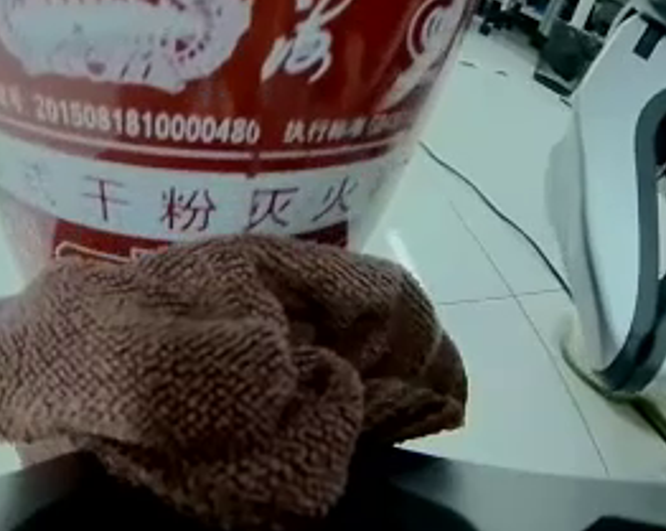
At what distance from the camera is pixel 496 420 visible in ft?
1.228

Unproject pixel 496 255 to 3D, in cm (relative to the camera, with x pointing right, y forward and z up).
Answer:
(23.3, 55.1, 1.1)

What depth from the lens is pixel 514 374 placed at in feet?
1.373

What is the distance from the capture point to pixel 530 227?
0.636m

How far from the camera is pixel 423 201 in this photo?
58.7 cm

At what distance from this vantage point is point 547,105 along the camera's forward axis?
50.77 inches

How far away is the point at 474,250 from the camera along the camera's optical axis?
543 mm

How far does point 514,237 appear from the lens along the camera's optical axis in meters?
0.601

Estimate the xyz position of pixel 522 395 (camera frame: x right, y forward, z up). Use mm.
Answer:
(204, 405, -138)

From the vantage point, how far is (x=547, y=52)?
4.954 feet

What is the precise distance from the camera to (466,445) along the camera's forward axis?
0.348 m
